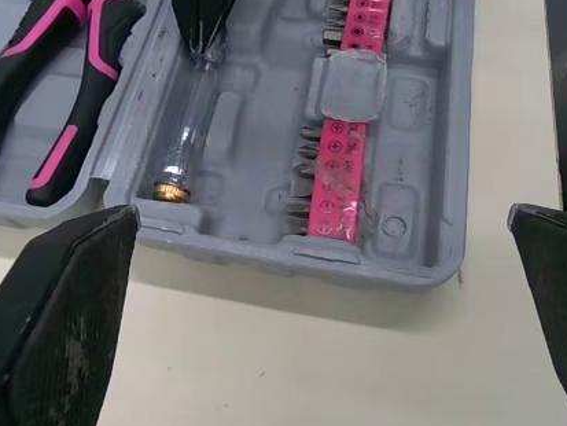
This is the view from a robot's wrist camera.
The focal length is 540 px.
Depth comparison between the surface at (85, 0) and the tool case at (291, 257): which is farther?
The surface at (85, 0)
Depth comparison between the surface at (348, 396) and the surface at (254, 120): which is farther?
The surface at (254, 120)
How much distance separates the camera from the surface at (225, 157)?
About 0.198 m
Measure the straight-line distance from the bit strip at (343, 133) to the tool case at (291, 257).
About 0.050 m
